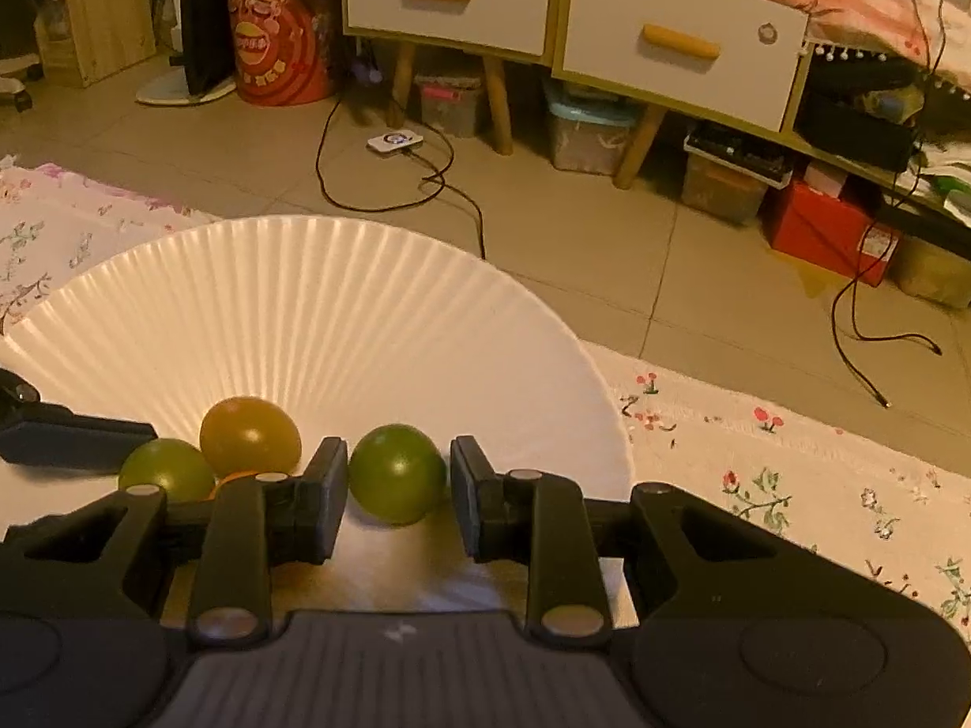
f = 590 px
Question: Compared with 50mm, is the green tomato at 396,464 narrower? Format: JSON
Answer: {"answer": true}

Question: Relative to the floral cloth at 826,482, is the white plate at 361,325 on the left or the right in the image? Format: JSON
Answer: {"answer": "left"}

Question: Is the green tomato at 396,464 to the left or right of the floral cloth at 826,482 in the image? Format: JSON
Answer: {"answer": "left"}

